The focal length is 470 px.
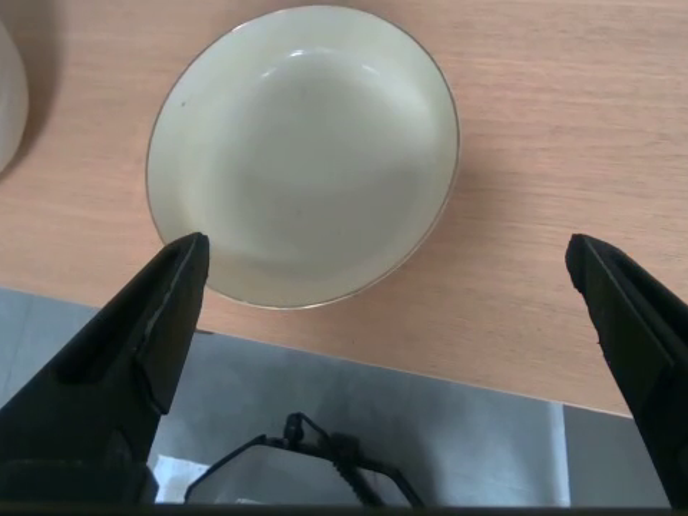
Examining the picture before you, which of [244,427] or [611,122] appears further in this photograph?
[244,427]

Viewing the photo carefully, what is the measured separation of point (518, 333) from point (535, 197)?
0.062 meters

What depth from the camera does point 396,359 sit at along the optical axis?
0.212 metres

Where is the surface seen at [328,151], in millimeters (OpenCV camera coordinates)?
(-8, -54, 239)

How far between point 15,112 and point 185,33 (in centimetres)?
10.1

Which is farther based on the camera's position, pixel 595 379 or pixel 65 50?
pixel 65 50

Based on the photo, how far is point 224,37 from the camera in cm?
23.5

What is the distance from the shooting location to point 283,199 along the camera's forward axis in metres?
0.240

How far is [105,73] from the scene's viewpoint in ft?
0.932

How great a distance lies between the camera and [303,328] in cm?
22.7

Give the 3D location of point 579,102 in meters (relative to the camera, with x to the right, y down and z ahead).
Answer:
(0.109, -0.072, 0.214)

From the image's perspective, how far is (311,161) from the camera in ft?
0.789

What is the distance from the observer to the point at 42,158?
0.284 m

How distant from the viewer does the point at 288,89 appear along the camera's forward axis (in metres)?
0.246

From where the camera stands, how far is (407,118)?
0.740 ft

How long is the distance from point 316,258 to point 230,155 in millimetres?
74

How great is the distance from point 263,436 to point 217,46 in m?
0.827

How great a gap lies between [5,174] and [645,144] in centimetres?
35.2

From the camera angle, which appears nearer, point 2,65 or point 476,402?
point 2,65

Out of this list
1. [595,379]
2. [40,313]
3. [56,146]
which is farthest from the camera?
[40,313]

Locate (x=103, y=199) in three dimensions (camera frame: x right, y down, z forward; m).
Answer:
(-0.137, -0.033, 0.269)

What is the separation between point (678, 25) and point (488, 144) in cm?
10.2

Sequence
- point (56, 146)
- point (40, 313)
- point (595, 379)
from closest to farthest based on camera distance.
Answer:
point (595, 379), point (56, 146), point (40, 313)
